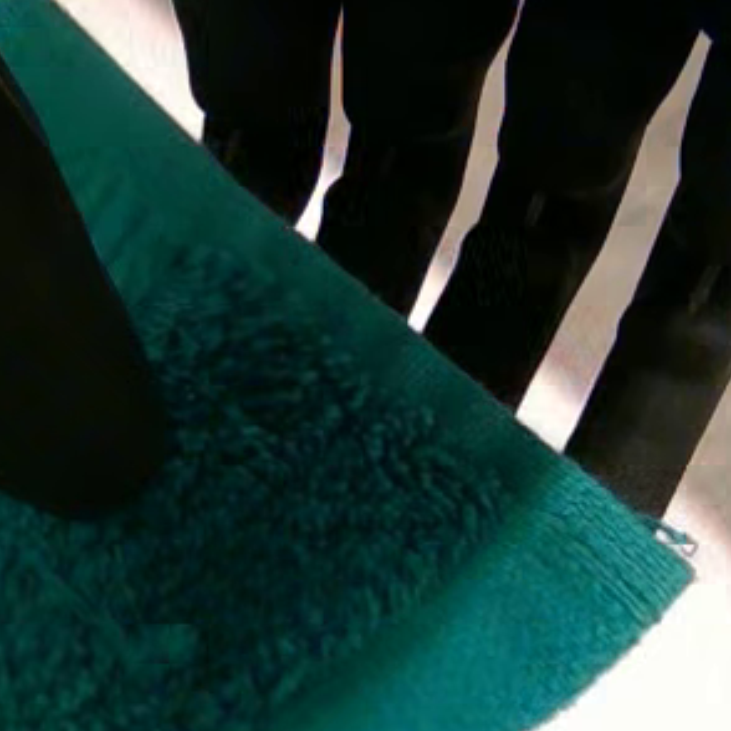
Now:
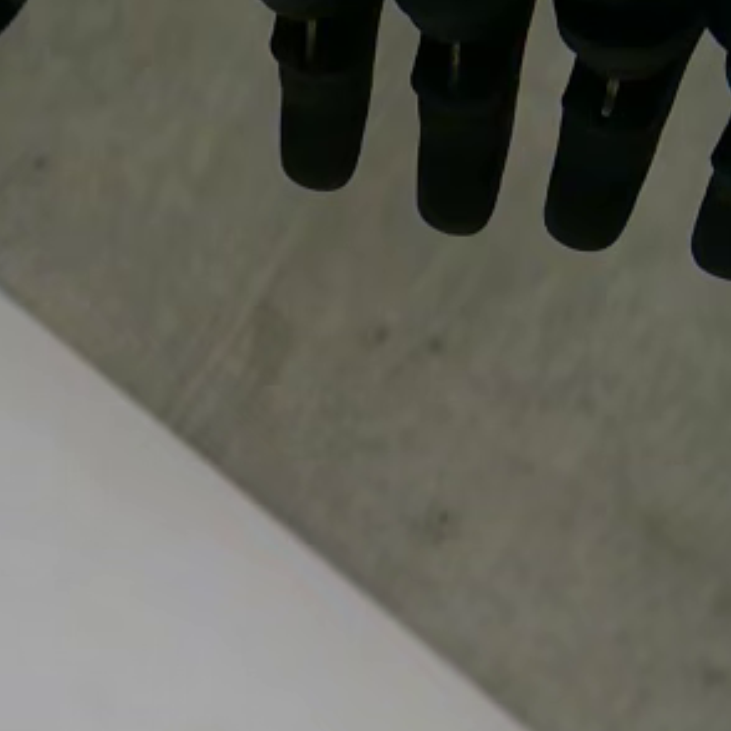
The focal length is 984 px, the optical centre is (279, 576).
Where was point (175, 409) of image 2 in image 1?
out of view
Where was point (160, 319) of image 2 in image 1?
out of view
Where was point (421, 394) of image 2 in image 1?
out of view
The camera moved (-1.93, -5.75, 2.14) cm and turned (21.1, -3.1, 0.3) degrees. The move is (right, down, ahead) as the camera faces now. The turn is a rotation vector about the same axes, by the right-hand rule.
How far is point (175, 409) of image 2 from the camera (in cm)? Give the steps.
Same point in image 1: out of view, so can't triangulate
Depth by eye ≈ 74.6 cm
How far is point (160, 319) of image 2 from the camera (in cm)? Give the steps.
Same point in image 1: out of view, so can't triangulate
Depth by eye ≈ 74.2 cm
